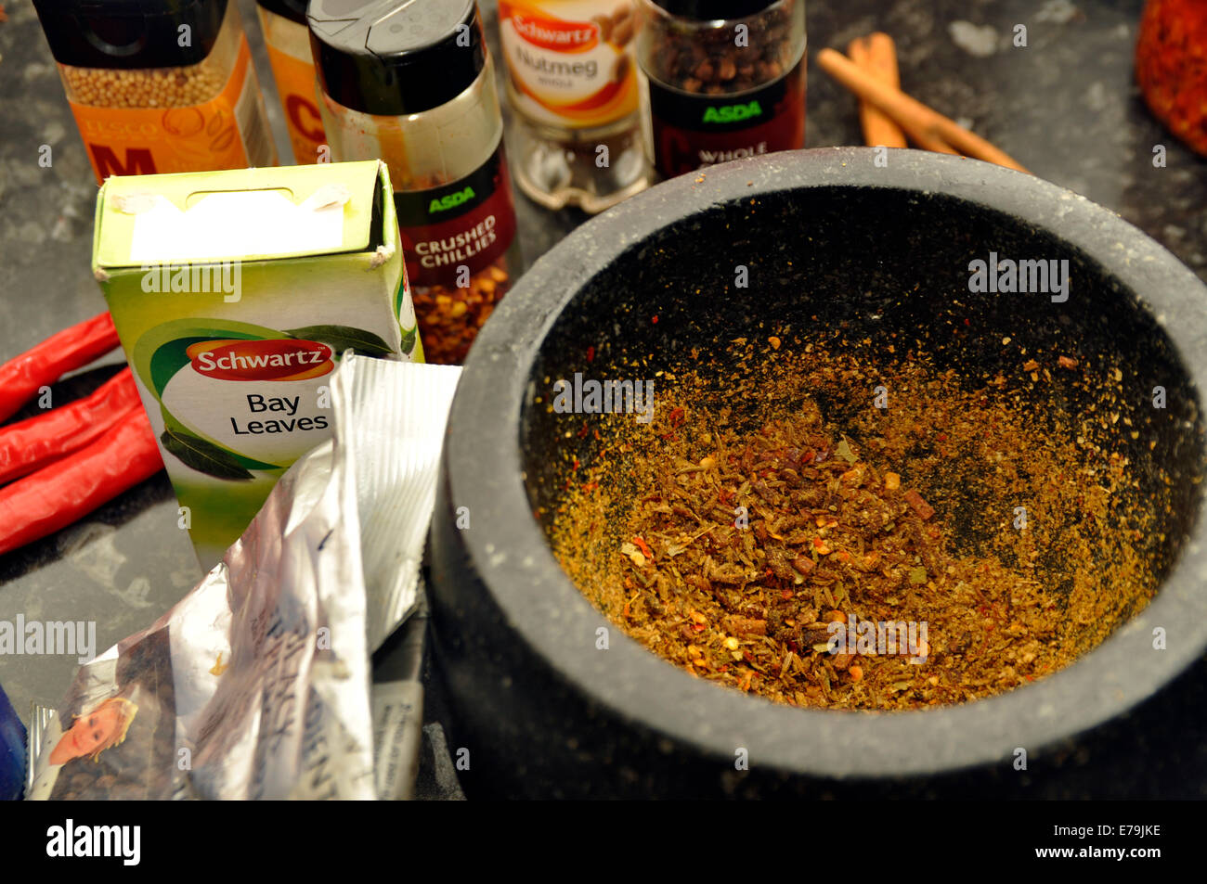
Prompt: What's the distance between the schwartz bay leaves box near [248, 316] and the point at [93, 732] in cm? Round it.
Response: 9 centimeters

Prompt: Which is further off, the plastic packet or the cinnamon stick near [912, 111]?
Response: the cinnamon stick

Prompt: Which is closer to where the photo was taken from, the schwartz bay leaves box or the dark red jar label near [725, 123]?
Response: the schwartz bay leaves box

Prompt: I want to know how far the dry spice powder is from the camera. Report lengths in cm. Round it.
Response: 40 centimeters

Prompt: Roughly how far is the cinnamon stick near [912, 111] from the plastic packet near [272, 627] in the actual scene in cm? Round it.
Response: 24 centimeters

